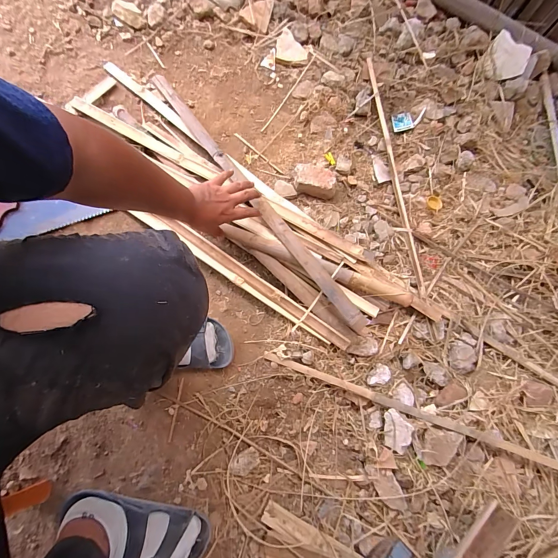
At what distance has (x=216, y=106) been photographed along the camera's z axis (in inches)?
32.39

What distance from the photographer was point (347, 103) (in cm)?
84.1

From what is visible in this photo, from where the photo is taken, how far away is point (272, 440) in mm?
636

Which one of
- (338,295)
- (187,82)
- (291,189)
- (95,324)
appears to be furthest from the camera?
(187,82)

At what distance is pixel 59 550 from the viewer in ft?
1.52

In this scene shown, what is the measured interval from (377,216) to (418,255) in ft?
0.45

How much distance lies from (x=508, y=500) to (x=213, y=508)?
0.58 meters

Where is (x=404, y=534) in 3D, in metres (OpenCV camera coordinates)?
(0.246, 0.499, 0.593)

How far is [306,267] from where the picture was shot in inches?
25.05

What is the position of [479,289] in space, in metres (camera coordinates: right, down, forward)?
(0.471, 0.026, 0.716)

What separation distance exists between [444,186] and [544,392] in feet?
1.73

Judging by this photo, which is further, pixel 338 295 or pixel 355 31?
pixel 355 31

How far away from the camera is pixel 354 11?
87.4 cm

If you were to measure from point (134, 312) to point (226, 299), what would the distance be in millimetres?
450

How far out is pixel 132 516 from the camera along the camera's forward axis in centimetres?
55.0

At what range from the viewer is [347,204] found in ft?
2.54

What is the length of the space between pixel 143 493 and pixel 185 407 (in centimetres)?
17.6

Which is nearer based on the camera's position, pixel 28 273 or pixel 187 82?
pixel 28 273

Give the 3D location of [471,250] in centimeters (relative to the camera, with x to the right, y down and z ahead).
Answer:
(47.2, -7.1, 74.7)

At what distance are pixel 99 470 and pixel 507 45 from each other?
1.46m

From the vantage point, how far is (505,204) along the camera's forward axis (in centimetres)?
78.7

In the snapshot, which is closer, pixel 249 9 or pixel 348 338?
pixel 348 338

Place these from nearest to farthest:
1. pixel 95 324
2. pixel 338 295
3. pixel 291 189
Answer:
1. pixel 95 324
2. pixel 338 295
3. pixel 291 189
